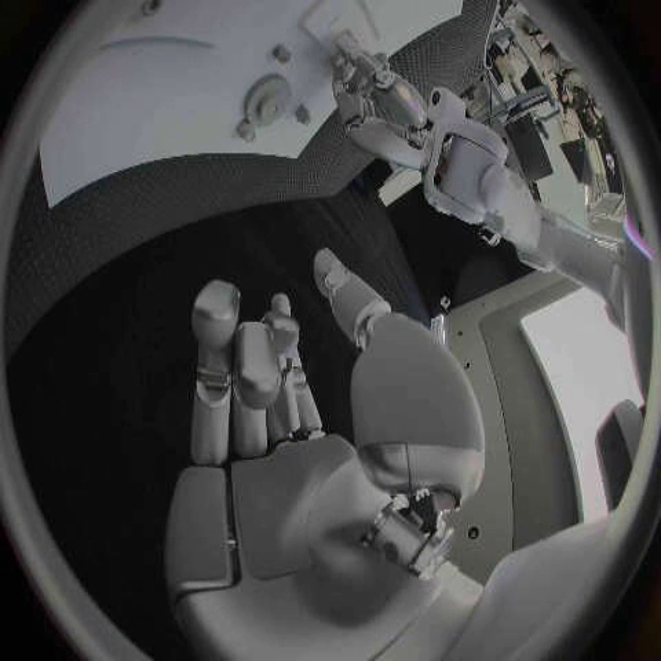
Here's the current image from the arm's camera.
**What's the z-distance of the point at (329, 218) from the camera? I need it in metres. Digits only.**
1.22

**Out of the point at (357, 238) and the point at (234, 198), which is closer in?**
point at (234, 198)

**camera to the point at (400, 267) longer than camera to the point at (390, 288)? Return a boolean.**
True

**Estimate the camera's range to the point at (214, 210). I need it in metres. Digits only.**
0.28

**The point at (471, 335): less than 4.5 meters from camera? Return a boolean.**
True

